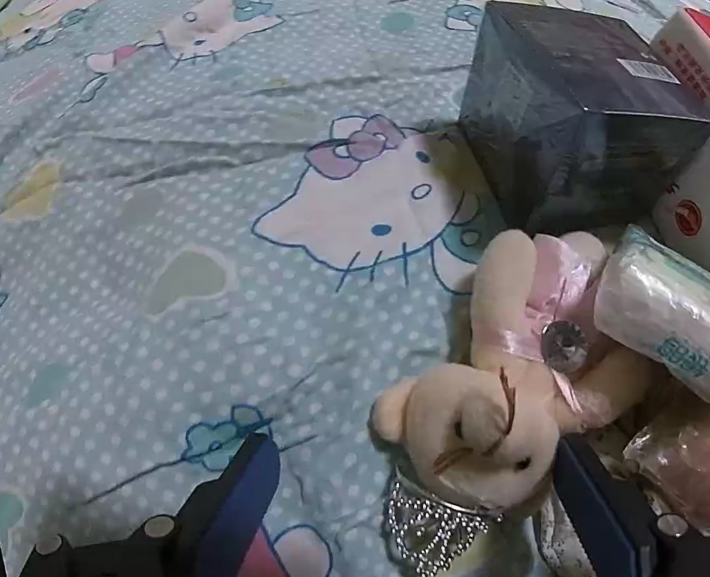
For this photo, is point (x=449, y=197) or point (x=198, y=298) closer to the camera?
point (x=198, y=298)
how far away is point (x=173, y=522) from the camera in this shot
7.4 centimeters
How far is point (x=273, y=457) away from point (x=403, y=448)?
3.8 centimeters
